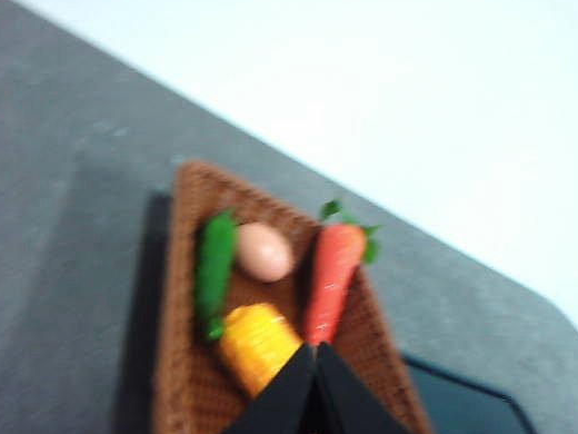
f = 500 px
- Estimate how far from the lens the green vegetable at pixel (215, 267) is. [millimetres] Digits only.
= 392
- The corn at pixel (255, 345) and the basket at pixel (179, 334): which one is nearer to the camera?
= basket
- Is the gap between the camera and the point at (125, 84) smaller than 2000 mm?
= yes
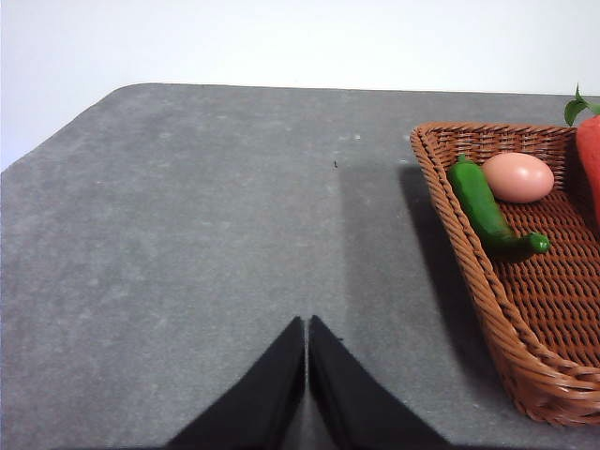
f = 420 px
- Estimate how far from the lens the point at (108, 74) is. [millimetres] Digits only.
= 734
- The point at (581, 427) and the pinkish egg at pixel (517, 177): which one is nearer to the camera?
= point at (581, 427)
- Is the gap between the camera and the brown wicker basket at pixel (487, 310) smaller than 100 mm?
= no
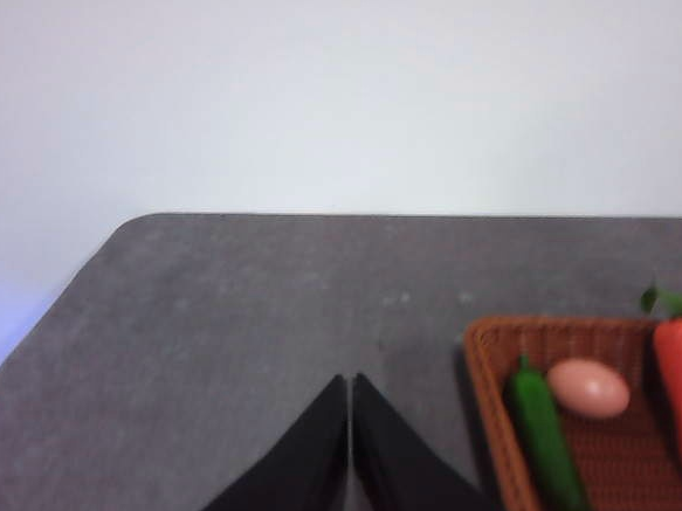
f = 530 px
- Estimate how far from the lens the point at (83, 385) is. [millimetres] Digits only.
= 486
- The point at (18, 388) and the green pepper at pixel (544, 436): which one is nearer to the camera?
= green pepper at pixel (544, 436)
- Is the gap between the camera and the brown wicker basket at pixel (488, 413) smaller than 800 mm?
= yes
